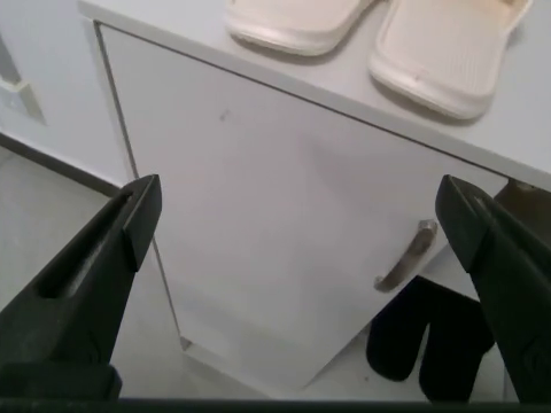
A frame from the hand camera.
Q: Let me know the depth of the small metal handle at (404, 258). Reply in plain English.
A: 30.0 cm.
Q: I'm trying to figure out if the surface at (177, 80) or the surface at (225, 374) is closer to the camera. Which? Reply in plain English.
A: Closer: the surface at (177, 80)
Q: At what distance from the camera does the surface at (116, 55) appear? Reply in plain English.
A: The camera is 26.2 cm from the surface at (116, 55).
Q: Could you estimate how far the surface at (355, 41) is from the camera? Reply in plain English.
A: Looks like 25.4 cm.
